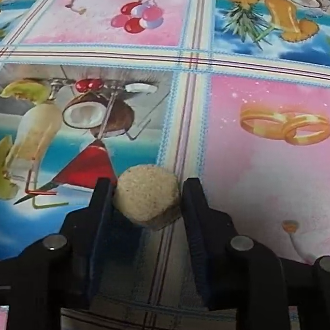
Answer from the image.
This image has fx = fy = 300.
sensor-to-beige ball near (146, 192) distance ... 12 centimeters
true distance the beige ball near (146, 192) to the point at (31, 184) ... 6 centimeters
the point at (299, 11) observed depth ... 20 centimeters
line length the point at (295, 17) to the point at (308, 148) ... 13 centimeters
point-to-point distance the point at (306, 65)–the point at (299, 11) ... 7 centimeters
larger camera distance the point at (306, 65) or the point at (27, 198) ... The point at (306, 65)
the point at (295, 17) distance from viewpoint ... 20 centimeters
